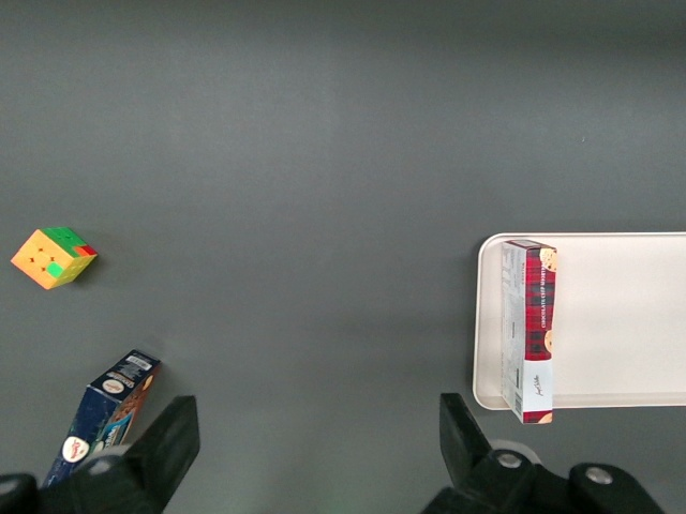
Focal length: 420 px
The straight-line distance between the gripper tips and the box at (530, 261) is 425 millimeters.
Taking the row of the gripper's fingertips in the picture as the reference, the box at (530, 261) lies above it.
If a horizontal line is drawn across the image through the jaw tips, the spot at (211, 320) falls above it.
